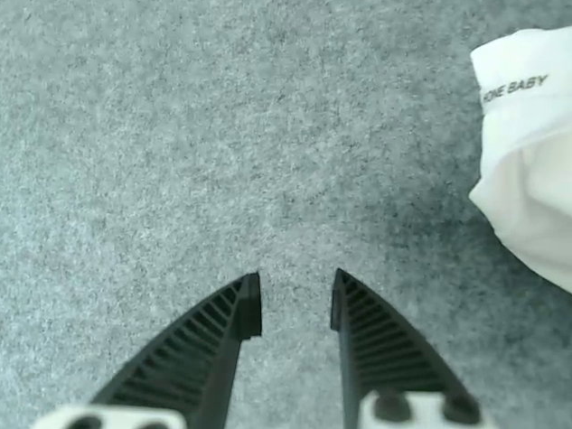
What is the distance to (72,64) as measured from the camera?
0.978ft

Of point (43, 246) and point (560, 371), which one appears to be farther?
point (43, 246)

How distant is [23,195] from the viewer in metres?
0.298

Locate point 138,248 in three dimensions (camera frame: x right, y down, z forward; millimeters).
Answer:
(-90, 21, 248)

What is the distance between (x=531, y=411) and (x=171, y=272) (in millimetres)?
184

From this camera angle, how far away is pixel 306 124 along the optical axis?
0.217m

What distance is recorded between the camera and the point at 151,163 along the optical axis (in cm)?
25.5

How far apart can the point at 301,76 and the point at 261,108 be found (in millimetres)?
28

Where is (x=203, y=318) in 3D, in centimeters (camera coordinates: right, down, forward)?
(-2.2, 2.7, 10.8)

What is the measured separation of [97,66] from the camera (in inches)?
11.34

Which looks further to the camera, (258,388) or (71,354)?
(71,354)

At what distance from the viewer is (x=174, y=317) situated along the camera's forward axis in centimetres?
23.0

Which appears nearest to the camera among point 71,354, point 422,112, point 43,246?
point 422,112

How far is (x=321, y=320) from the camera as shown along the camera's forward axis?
0.646 ft

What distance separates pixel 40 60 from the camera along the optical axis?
0.314 m

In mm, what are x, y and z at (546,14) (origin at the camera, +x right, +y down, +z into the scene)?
(115, -88, 180)

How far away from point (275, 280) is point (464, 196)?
0.098 metres

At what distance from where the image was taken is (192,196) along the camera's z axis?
23.8 centimetres

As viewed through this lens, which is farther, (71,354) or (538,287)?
(71,354)

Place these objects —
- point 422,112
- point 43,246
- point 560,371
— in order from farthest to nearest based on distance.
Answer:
1. point 43,246
2. point 422,112
3. point 560,371

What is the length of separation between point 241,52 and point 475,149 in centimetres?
14.2

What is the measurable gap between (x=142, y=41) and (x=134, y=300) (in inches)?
6.72

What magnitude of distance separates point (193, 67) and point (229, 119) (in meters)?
0.047
